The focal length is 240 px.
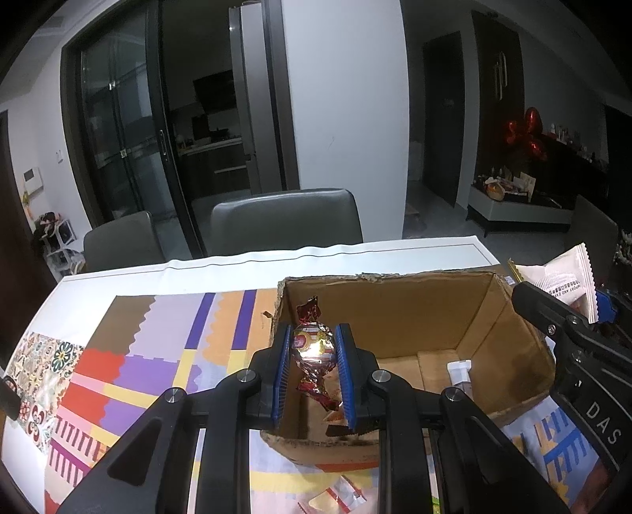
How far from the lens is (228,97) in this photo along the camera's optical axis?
8.216 feet

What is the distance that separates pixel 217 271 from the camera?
0.518 meters

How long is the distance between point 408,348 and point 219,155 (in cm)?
327.9

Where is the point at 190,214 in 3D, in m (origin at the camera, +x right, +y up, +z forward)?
(-0.790, 0.348, 1.400)

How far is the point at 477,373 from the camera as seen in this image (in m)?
0.234

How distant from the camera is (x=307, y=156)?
1.133 m

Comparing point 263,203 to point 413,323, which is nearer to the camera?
point 413,323

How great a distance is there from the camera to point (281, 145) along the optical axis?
1089 millimetres

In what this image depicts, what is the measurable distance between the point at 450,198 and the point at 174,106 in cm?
384.5

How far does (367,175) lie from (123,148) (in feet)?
4.999

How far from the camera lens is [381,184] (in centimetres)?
123.5

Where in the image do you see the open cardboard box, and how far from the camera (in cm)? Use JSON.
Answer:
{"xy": [395, 305], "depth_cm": 24.0}

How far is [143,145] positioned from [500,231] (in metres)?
3.080

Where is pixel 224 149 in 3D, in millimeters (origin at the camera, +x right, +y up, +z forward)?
(-1156, 1567, 2764)

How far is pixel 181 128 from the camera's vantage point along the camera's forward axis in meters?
2.760

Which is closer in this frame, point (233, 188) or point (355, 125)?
point (355, 125)

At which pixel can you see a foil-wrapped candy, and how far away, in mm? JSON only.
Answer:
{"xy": [313, 351], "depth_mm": 108}

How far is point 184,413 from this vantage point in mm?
57

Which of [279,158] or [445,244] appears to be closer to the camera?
[445,244]
